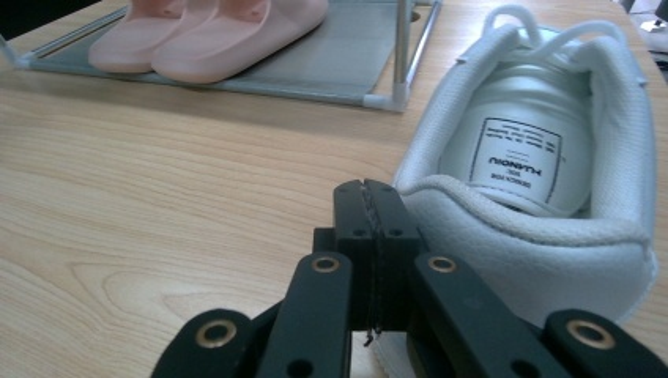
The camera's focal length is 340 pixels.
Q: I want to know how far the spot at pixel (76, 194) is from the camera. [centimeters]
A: 25.2 cm.
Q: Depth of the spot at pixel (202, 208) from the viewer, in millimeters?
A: 231 mm.
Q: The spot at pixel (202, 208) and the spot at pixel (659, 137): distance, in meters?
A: 0.322 m.
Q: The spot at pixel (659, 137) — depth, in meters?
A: 0.240 m.
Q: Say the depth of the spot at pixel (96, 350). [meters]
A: 0.170 m.
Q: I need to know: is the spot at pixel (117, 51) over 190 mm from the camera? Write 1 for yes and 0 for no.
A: 1
